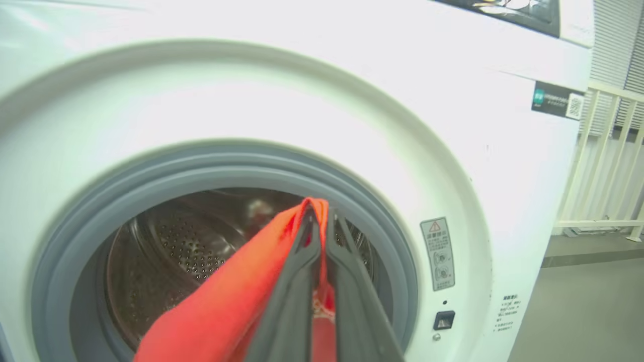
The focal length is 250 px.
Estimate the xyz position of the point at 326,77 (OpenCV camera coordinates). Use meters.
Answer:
(0.003, -0.083, 0.175)

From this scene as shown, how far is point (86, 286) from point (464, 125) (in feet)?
1.175

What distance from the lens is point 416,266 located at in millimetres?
252

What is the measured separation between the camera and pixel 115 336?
258 mm

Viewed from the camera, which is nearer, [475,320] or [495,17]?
[495,17]

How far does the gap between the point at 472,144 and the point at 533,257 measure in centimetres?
15.7

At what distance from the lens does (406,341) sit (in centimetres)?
27.1

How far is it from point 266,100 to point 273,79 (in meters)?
0.016

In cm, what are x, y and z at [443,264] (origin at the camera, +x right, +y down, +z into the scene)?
(12.7, 7.6, 25.7)

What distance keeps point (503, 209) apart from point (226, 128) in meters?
0.256

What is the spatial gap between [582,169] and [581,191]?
14.4 centimetres

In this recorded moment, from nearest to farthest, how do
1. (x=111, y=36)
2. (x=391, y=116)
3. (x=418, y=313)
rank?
1. (x=111, y=36)
2. (x=391, y=116)
3. (x=418, y=313)

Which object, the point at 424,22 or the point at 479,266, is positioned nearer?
the point at 424,22

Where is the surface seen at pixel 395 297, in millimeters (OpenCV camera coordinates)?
(76, 110, 254)

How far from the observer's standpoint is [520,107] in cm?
20.5

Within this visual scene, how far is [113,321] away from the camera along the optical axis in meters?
0.258

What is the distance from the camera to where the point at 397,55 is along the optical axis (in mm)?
173

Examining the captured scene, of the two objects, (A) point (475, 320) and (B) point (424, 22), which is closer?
(B) point (424, 22)

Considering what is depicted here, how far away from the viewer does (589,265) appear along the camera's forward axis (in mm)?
1322

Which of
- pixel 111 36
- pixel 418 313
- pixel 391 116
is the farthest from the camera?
pixel 418 313

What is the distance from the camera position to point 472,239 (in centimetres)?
24.5

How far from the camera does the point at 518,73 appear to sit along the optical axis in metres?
0.196

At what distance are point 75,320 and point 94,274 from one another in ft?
0.134
